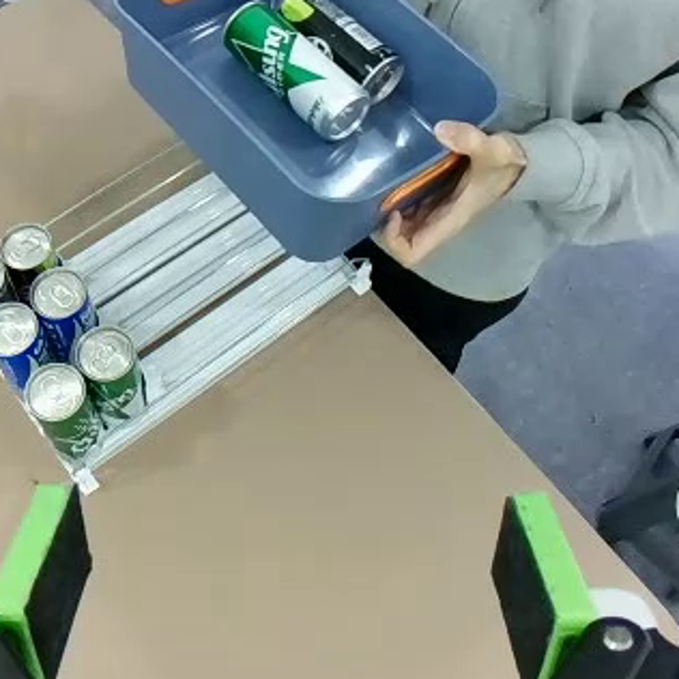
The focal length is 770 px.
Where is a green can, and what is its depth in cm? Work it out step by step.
Location: (271, 48)
Edges: (275, 93), (318, 48)
Size in pixels = √((318 − 275)² + (93 − 48)²) = 62 px
True size ≈ 5.0 cm
Distance from the camera = focal length × true size ÷ size in pixels = 770 × 5.0 ÷ 62 = 62.1 cm
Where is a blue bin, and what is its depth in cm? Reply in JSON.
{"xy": [319, 196], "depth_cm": 50.2}
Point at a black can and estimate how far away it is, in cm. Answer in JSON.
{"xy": [368, 59], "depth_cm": 60.0}
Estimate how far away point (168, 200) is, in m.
0.883
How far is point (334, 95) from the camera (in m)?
0.578
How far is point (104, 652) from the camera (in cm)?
65.7
